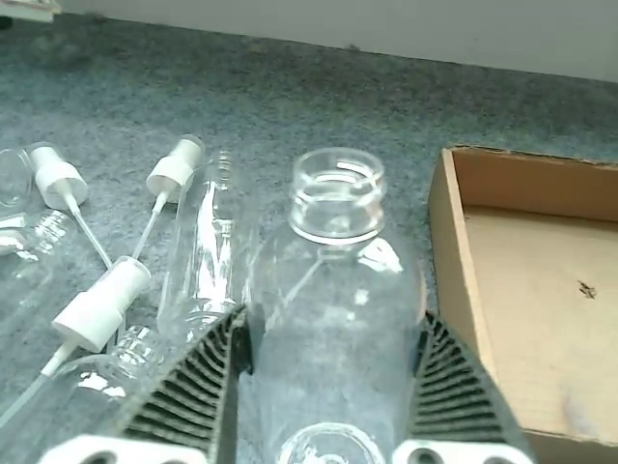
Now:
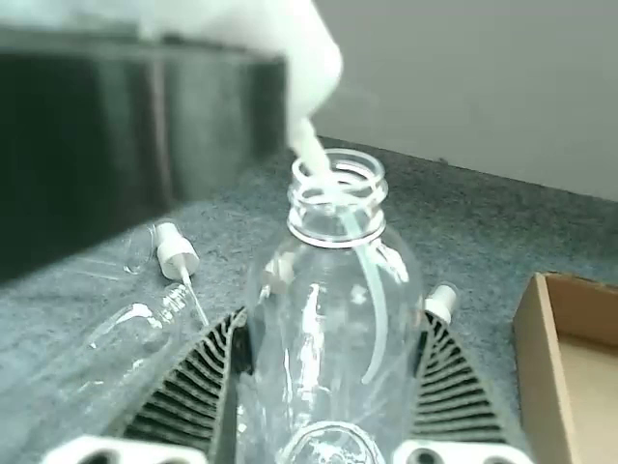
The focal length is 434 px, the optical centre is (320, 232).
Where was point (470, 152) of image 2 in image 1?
[381, 33]
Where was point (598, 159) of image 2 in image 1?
[508, 27]
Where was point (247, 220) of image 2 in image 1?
[139, 136]
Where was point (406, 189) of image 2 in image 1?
[315, 82]
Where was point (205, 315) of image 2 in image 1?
[100, 245]
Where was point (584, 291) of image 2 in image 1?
[491, 161]
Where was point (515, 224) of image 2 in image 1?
[429, 106]
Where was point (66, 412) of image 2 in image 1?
out of view
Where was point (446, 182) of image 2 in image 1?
[358, 69]
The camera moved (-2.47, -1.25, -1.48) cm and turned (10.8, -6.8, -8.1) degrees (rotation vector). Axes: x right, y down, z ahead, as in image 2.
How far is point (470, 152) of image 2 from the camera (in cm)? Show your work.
Same point in image 1: (381, 33)
Lens distortion: small
Without the rotation = (381, 33) rotated by (-10.8, 6.8, 8.1) degrees = (450, 135)
Parallax in x = 450 - 470 = -20 px
Pixels from centre = 450 - 320 = 130 px
Depth = (focal length × move right - pixels from centre × move ahead) / parallax = (434 × (-2.47) - 130 × (-1.48)) / (-20) = (-1071.98 - (-192.4)) / (-20) = -879.58 / (-20) = 44.0 cm
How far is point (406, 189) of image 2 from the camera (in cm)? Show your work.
Same point in image 1: (315, 82)
Lens distortion: small
Without the rotation = (315, 82) rotated by (-10.8, 6.8, 8.1) degrees = (381, 172)
Parallax in x = 381 - 406 = -25 px
Pixels from centre = 381 - 320 = 61 px
Depth = (focal length × move right - pixels from centre × move ahead) / parallax = (434 × (-2.47) - 61 × (-1.48)) / (-25) = (-1071.98 - (-90.28)) / (-25) = -981.7 / (-25) = 39.3 cm
